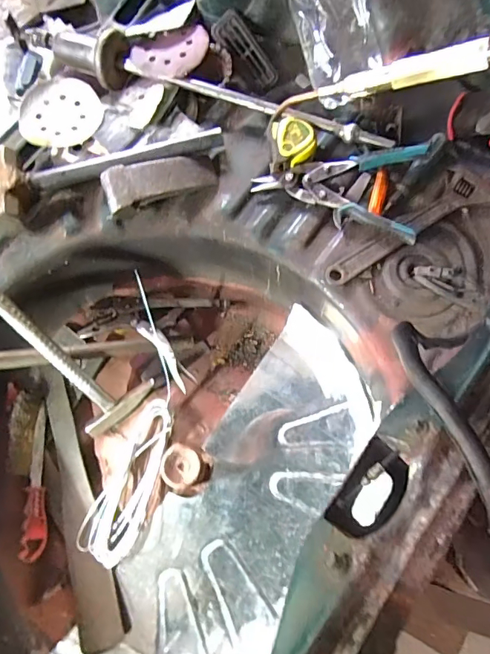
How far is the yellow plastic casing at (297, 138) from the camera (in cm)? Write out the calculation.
Opposite edges: (290, 115), (290, 168)
True size parallel to the image plane ≈ 7.3 cm
Size in the image = 168 − 115 = 53 px
Focal length ≈ 450 px
Distance from the camera = focal length × true size ÷ size in the image = 450 × 7.3 ÷ 53 = 62.0 cm
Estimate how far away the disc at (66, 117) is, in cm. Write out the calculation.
Opposite edges: (19, 112), (104, 112)
True size parallel to the image plane ≈ 12.6 cm
Size in the image = 104 − 19 = 85 px
Distance from the camera = focal length × true size ÷ size in the image = 450 × 12.6 ÷ 85 = 66.7 cm
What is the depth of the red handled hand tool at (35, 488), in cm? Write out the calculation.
Opposite edges: (44, 404), (27, 564)
True size parallel to the image plane ≈ 23.2 cm
Size in the image = √((44 − 27)² + (564 − 404)²) = 161 px
Distance from the camera = focal length × true size ÷ size in the image = 450 × 23.2 ÷ 161 = 64.8 cm
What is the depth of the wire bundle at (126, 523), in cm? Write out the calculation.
Opposite edges: (166, 401), (85, 552)
True size parallel to the image plane ≈ 24.3 cm
Size in the image = √((166 − 85)² + (552 − 401)²) = 171 px
Distance from the camera = focal length × true size ÷ size in the image = 450 × 24.3 ÷ 171 = 63.9 cm
